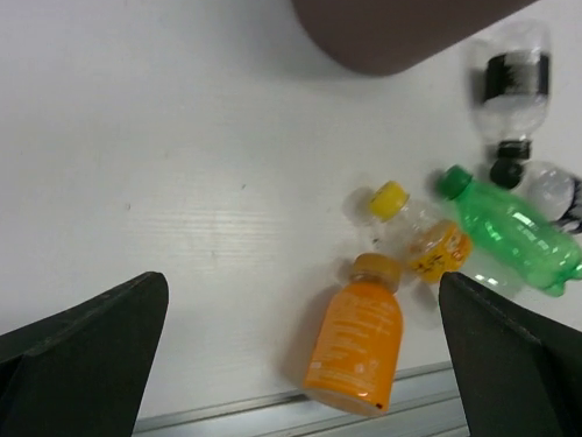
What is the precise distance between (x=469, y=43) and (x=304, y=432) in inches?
16.20

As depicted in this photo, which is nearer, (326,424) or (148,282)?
(148,282)

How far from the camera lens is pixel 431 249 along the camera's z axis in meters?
0.36

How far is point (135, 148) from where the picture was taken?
32.7 cm

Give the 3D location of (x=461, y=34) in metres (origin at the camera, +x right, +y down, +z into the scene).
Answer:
(0.126, -0.136, 0.330)

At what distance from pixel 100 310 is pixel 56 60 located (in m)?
0.26

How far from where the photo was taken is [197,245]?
13.21 inches

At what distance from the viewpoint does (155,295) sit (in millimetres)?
144

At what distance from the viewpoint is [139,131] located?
1.080 feet

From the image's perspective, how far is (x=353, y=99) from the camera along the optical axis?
403mm

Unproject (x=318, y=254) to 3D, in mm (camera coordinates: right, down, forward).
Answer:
(23, 30, 372)

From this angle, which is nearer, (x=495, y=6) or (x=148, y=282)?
(x=148, y=282)

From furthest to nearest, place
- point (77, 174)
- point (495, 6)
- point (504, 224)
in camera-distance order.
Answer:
point (504, 224), point (77, 174), point (495, 6)

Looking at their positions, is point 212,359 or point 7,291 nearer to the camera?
point 7,291

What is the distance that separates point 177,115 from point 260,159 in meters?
0.07

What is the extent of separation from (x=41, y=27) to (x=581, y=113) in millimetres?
564

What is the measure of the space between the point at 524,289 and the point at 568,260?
7.1cm

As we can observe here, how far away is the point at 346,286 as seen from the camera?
1.151 ft

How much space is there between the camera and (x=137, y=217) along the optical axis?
32.2 cm

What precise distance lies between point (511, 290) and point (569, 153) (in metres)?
0.19

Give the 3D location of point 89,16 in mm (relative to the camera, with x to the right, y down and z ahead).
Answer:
(-139, -139, 325)

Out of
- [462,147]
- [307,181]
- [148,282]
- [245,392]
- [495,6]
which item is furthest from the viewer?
[462,147]

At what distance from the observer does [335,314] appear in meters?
0.33
